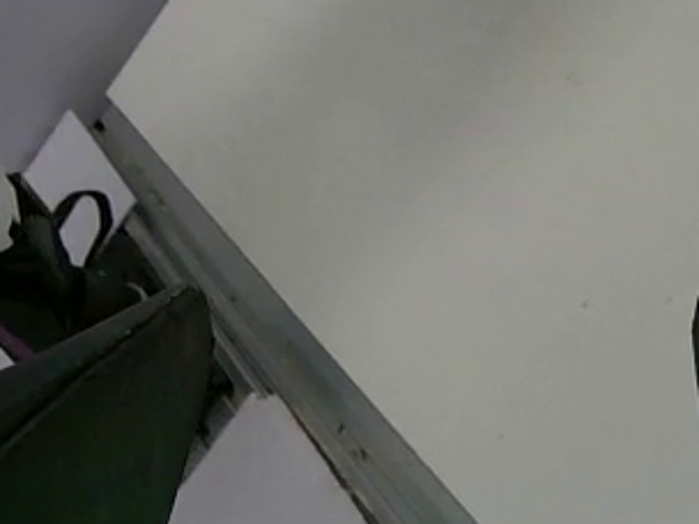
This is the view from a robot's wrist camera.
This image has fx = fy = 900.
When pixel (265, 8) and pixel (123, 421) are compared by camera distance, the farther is pixel (265, 8).
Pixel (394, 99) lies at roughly 0.559 m from the camera.
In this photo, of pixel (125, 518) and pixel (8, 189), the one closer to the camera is pixel (125, 518).
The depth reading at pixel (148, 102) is 0.777 m.
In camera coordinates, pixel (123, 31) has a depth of 0.854 m.
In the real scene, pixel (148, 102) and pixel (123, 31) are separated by 0.118 m, point to point.
